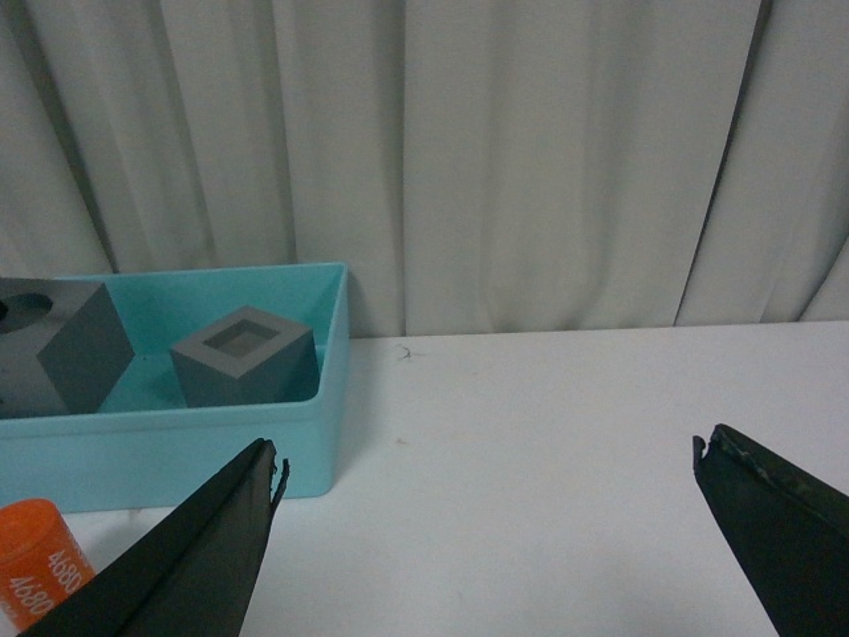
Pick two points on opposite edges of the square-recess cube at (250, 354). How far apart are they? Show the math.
True span ~ 12.2 cm
Opposite edges: (173, 359), (314, 351)
Apparent span = sqrt((314 - 173)**2 + (359 - 351)**2) = 141 px
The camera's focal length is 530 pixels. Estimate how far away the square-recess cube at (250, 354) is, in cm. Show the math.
Depth = focal length * true span / apparent span = 530 * 12.2 / 141 = 45.9 cm
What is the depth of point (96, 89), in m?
0.464
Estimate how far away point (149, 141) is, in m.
0.490
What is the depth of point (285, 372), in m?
0.468
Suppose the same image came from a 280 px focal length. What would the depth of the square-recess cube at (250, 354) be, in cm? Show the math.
Depth = focal length * true span / apparent span = 280 * 12.2 / 141 = 24.2 cm
